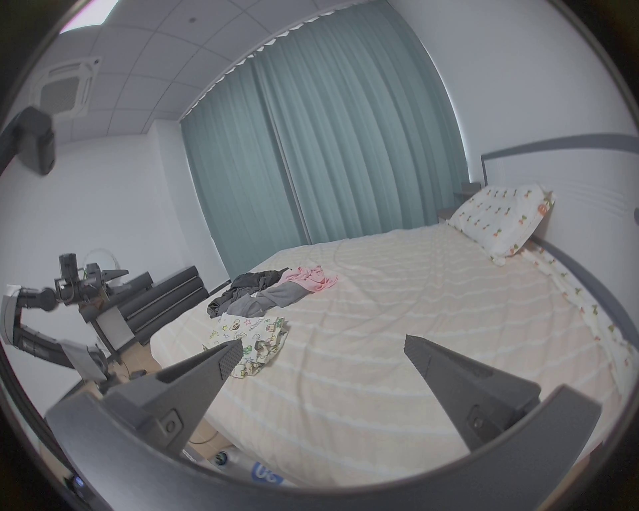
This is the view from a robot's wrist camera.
Question: Quick sanity check: the point at (261,250) more than 4 m out from the camera?
Answer: nope

Question: Quick sanity check: the point at (373,167) more than 3 m out from the camera?
Answer: nope

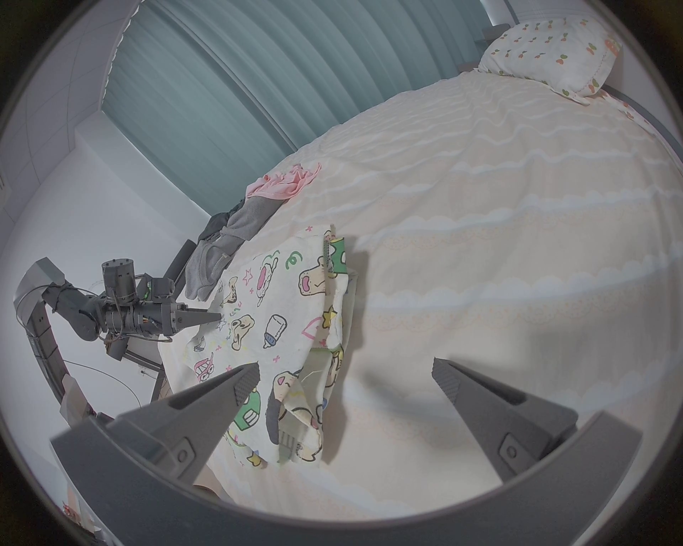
Question: Quick sanity check: the point at (310,246) more than 0.24 m out from the camera?
Answer: nope

Question: Quick sanity check: the point at (374,136) more than 0.19 m out from the camera?
Answer: yep

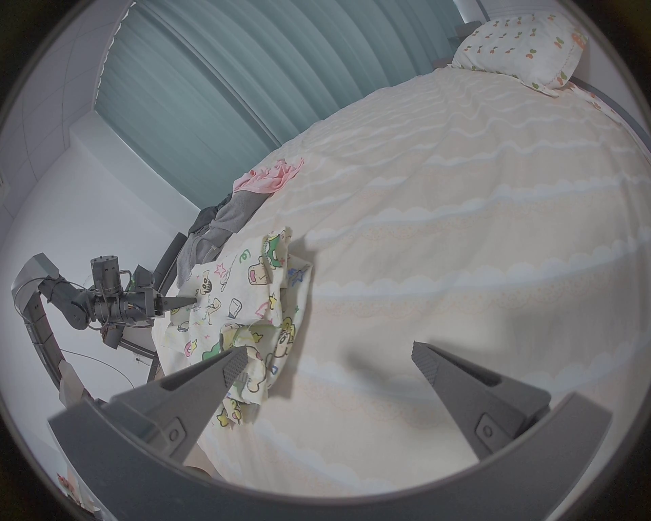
Question: Quick sanity check: the point at (302,159) more than 0.3 m out from the camera?
Answer: yep

Question: Quick sanity check: the point at (413,350) more than 0.07 m out from the camera?
Answer: yep

